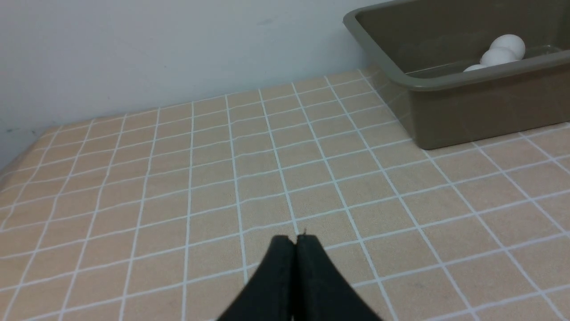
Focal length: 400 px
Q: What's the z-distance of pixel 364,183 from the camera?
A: I'd estimate 0.376m.
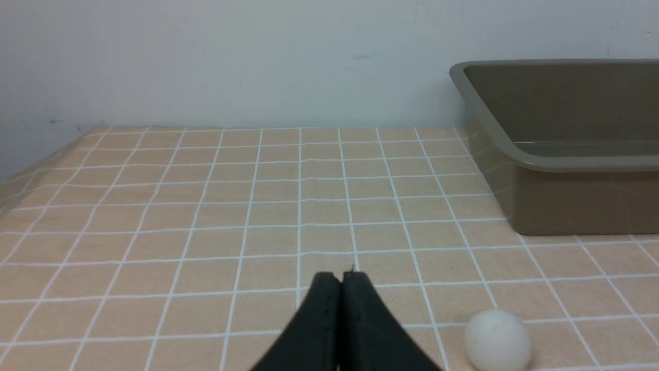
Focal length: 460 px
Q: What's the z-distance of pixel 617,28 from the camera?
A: I'd estimate 0.526m.
